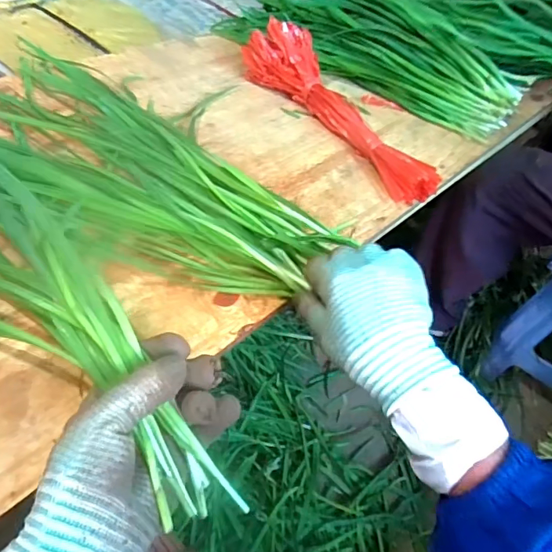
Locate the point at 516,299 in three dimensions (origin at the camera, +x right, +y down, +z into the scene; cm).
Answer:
(59.5, 5.9, 116.3)

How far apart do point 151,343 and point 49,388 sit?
8.9 centimetres

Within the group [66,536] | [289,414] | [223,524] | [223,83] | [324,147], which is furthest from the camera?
[289,414]

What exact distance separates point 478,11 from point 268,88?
19.19 inches

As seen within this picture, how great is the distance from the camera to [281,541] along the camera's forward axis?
2.651 feet

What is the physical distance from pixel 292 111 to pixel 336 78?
0.14 metres

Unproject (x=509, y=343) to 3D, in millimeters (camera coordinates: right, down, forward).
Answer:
(549, 158, 1106)

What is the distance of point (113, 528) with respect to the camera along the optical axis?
23.2 centimetres

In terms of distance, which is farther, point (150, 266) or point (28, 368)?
point (150, 266)

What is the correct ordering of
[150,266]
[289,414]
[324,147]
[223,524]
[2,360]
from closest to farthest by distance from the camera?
[2,360] < [150,266] < [324,147] < [223,524] < [289,414]

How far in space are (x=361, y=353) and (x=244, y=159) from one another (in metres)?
0.31

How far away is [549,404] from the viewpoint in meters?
1.16

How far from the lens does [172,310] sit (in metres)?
0.39

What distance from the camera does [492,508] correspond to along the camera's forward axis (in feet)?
0.88

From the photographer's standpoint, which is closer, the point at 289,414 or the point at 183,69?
the point at 183,69

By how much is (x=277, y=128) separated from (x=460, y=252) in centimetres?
56.5

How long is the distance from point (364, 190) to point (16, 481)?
42.9 cm

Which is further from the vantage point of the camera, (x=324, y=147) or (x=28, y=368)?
(x=324, y=147)

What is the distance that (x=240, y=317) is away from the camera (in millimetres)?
392

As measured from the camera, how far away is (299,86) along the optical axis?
61.9cm

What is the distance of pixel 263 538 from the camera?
796 mm

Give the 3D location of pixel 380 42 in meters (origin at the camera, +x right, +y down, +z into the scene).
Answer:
(0.156, -0.347, 0.699)

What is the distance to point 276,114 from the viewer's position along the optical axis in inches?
24.43
